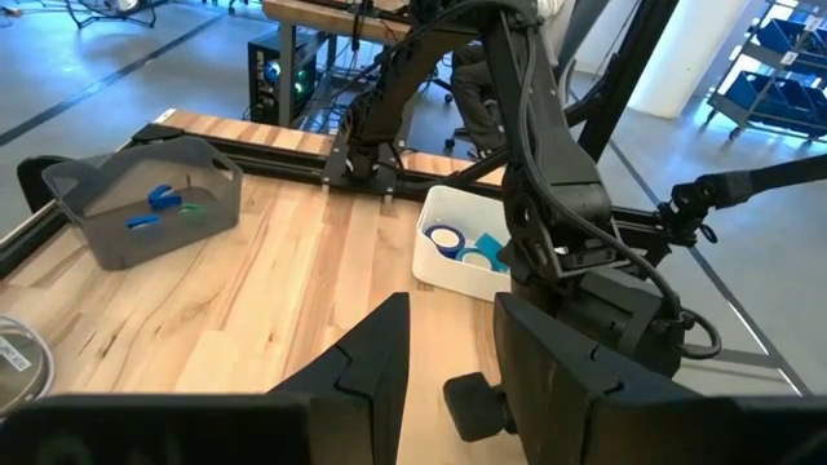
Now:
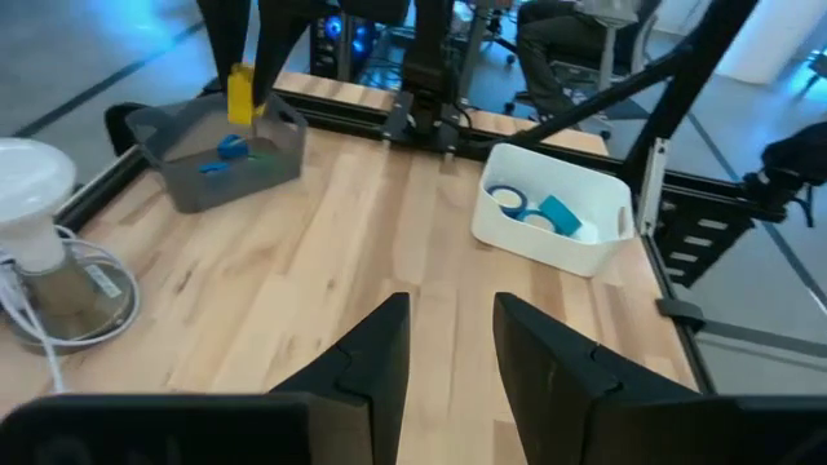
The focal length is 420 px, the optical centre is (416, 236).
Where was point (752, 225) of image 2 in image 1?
[669, 250]
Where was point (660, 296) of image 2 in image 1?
hidden
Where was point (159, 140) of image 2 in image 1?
[81, 194]
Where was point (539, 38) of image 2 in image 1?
[472, 79]
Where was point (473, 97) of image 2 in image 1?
[413, 137]
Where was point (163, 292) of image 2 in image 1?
[83, 359]
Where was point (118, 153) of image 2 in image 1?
[33, 209]
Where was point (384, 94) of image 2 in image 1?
[323, 139]
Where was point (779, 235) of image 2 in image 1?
[700, 255]
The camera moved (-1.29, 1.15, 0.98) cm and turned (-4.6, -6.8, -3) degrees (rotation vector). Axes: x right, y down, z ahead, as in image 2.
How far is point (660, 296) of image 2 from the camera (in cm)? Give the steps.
Match in image 1: hidden, so can't triangulate
Depth by eye: about 55.1 cm
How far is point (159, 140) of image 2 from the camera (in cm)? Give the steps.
Match in image 1: (81, 194)
Lens distortion: small
Without the rotation = (81, 194) rotated by (4.6, 6.8, 3) degrees = (156, 149)
Disparity in y = 149 - 140 = 9 px, too small to triangulate
Depth by eye: about 57.2 cm
